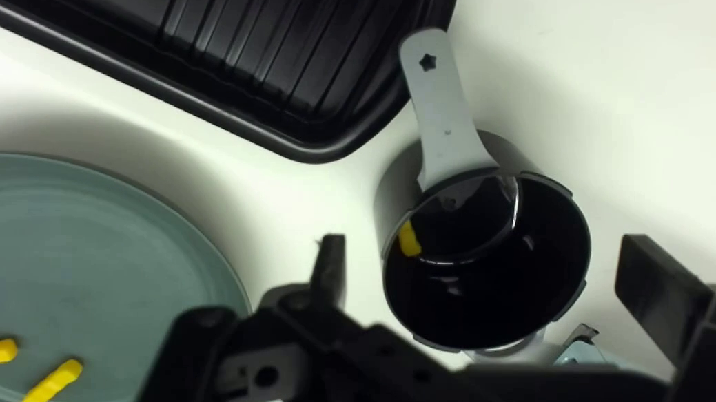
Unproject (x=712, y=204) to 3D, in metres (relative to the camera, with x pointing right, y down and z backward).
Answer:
(0.253, 0.002, -0.349)

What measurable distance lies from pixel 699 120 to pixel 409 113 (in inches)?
7.46

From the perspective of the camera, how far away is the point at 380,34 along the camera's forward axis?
280 millimetres

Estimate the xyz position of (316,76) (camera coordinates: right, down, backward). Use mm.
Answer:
(-24, -72, -291)

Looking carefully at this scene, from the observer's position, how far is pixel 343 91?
11.64 inches

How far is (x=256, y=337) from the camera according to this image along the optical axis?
0.373 feet

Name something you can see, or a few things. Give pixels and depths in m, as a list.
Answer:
- pot (491, 302): 0.311 m

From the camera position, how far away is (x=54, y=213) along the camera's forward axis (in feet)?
1.057

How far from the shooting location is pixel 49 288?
1.144ft

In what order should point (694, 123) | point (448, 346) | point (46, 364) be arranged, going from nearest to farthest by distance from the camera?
point (448, 346) → point (694, 123) → point (46, 364)

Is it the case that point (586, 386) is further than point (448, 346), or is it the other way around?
point (448, 346)

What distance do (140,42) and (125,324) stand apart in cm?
20.1

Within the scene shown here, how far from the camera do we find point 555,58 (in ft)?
0.957

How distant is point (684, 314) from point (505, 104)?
203mm

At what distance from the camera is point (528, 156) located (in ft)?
1.056

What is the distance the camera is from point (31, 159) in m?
0.280

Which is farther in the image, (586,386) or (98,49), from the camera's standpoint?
(98,49)

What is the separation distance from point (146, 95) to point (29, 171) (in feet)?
0.262
